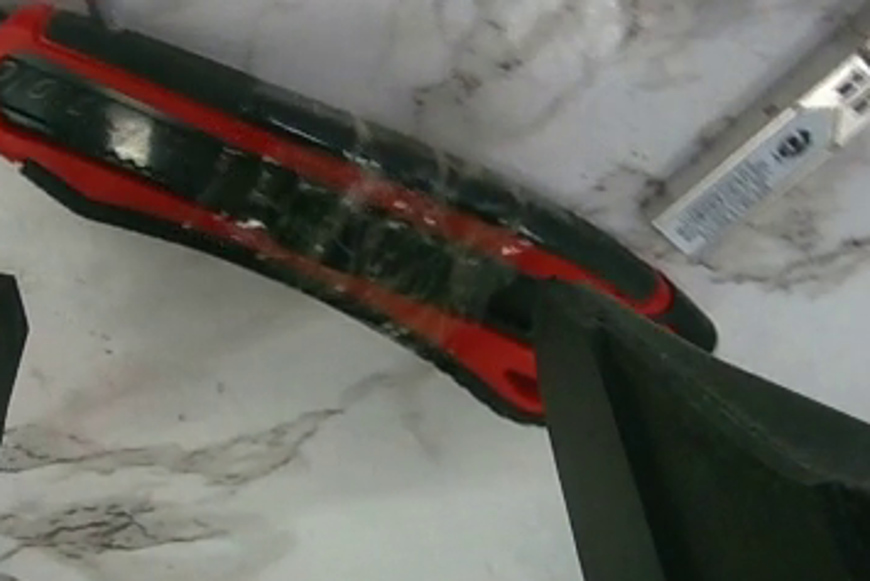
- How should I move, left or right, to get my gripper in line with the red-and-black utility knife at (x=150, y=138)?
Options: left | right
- left
